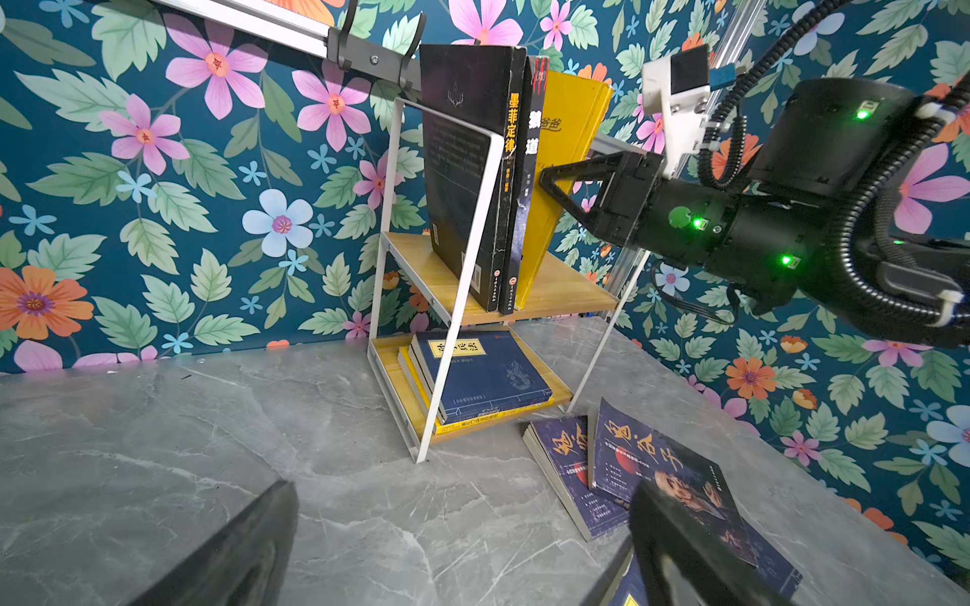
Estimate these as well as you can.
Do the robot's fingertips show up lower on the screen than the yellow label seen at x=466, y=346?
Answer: Yes.
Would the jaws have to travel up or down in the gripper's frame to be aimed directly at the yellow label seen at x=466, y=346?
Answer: Down.
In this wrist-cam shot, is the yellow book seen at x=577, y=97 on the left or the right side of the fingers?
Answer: Right.
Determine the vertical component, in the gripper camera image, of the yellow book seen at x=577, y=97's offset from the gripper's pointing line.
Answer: 0.108m up.
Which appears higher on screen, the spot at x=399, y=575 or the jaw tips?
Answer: The jaw tips.
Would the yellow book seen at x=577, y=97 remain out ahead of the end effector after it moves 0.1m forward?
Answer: Yes.
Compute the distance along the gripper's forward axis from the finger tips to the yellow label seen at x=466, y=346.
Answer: Approximately 0.377m.
